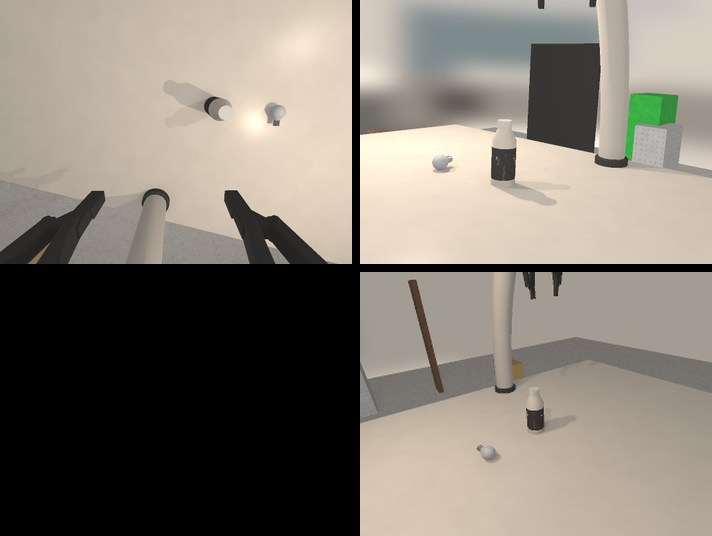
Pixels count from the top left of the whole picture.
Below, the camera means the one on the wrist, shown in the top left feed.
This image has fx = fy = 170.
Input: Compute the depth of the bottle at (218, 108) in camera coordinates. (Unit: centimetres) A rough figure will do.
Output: 35 cm.
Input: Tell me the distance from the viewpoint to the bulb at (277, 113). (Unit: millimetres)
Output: 447 mm.
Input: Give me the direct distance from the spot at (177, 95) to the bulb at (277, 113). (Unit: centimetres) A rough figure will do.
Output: 27 cm.
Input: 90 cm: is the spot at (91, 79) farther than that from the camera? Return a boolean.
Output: False
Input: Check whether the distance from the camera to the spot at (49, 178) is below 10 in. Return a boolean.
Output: False
